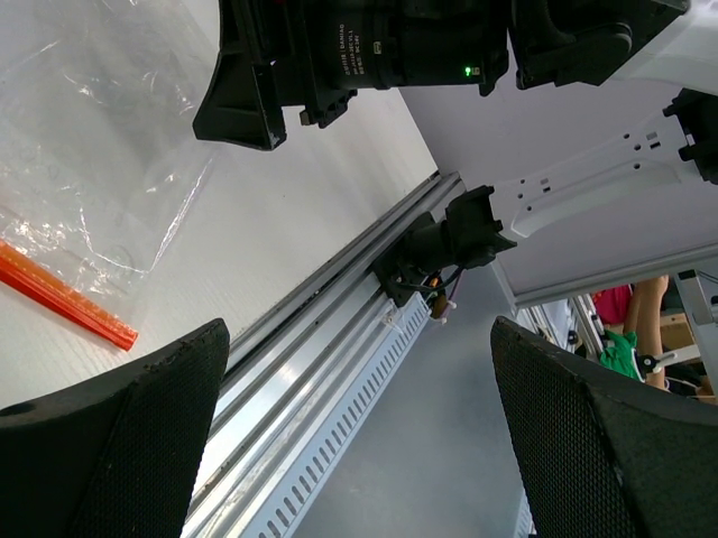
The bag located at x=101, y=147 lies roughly 11.3 inches from the fingertips.
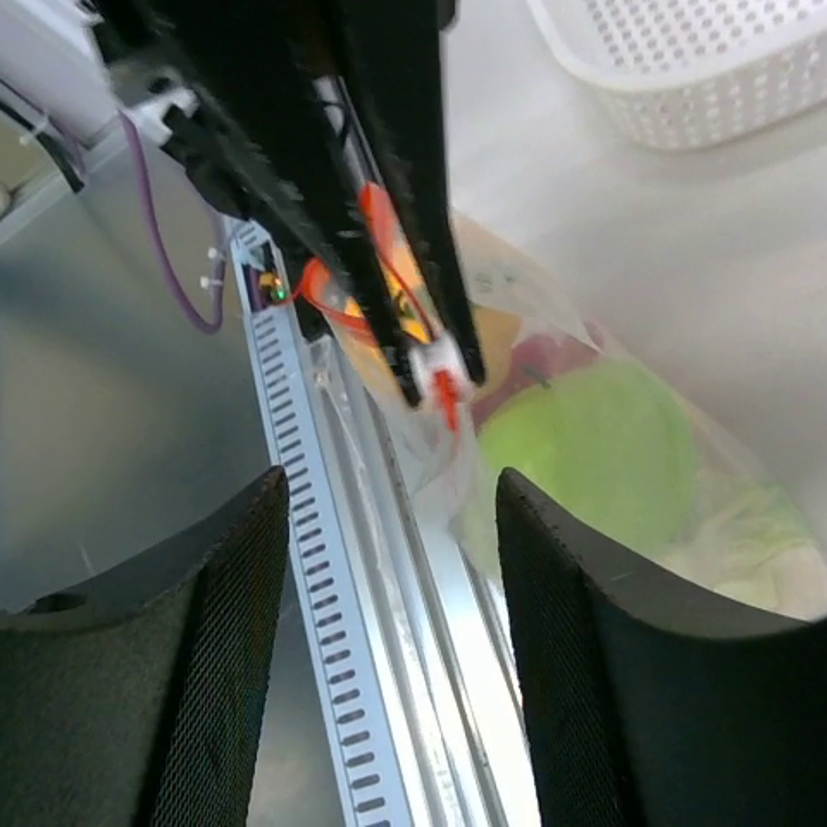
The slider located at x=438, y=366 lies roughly 1.2 inches from the fingertips.
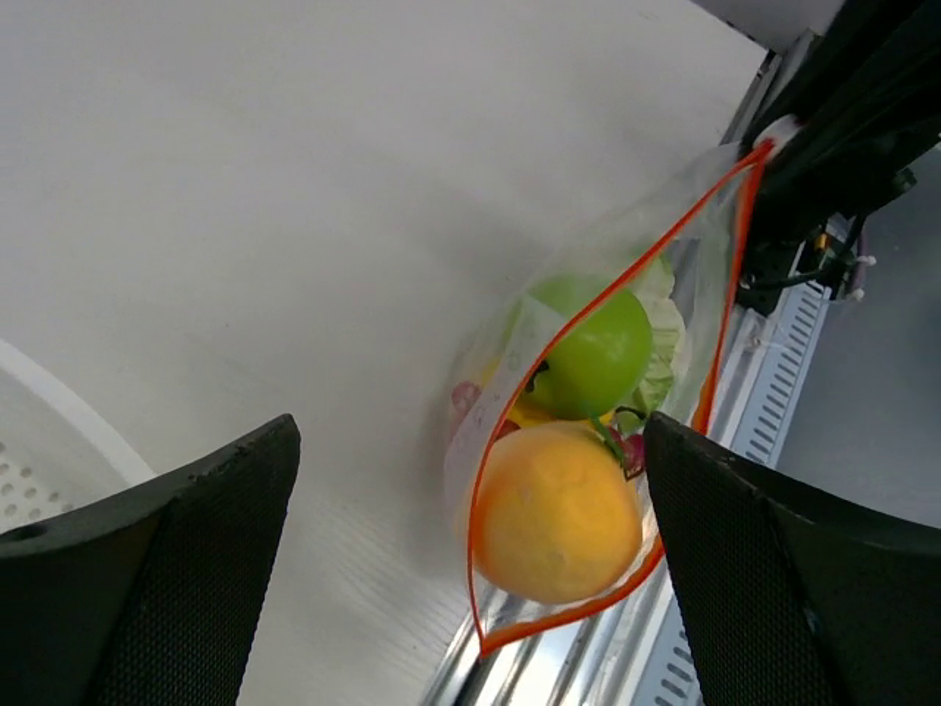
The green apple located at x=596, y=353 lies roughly 6.3 inches from the fingertips.
